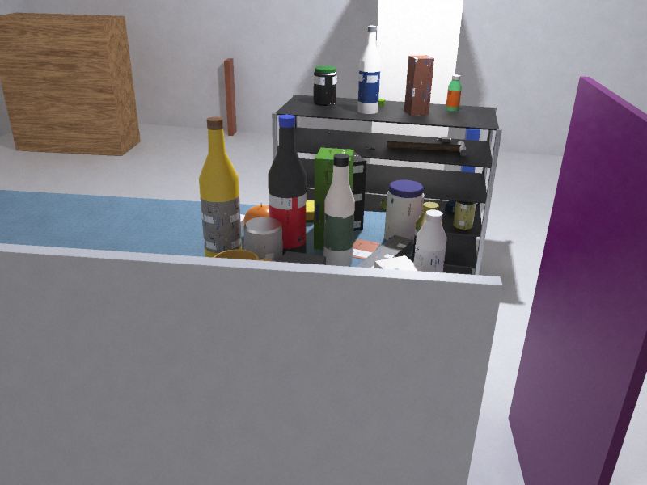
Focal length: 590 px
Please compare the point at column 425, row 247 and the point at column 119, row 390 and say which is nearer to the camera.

point at column 119, row 390

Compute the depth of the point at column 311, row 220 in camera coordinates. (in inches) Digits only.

55.3

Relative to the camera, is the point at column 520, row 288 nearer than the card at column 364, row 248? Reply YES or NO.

NO

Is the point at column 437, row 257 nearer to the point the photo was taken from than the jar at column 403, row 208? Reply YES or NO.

YES

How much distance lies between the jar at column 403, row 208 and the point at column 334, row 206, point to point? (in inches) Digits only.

7.3

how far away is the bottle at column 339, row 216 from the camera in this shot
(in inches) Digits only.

45.5

